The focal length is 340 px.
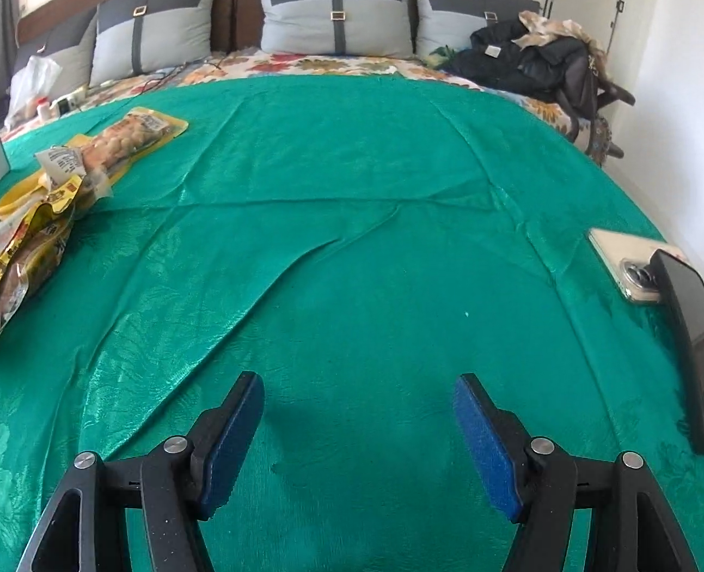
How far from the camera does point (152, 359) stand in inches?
5.09

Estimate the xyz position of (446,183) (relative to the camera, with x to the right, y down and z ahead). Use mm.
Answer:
(73, -79, 242)

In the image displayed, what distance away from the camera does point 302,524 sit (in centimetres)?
9.3

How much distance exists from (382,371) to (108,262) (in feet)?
0.567

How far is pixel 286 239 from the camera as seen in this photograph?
18.7 cm

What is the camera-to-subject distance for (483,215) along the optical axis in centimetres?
21.8

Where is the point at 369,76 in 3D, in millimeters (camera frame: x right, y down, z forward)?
(28, -345, 475)

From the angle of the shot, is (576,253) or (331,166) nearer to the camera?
(576,253)

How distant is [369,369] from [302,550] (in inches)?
3.08

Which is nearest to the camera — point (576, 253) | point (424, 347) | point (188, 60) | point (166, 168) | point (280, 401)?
point (280, 401)

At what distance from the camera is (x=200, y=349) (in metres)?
0.136

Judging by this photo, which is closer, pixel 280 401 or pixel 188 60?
pixel 280 401

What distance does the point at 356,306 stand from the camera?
0.158 m

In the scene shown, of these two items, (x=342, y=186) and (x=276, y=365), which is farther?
(x=342, y=186)

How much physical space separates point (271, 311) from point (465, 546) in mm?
130

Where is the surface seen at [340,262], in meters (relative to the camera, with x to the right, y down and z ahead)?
(-0.006, -0.012, 0.177)

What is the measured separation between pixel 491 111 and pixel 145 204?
1.479ft

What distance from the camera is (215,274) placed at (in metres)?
0.166

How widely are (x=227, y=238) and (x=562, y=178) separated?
31.6 centimetres

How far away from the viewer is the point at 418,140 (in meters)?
0.296

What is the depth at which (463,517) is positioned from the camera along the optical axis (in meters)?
0.096

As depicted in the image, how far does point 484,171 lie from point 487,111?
0.709 ft

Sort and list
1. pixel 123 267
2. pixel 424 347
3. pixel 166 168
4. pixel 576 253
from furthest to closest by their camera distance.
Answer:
pixel 166 168, pixel 576 253, pixel 123 267, pixel 424 347
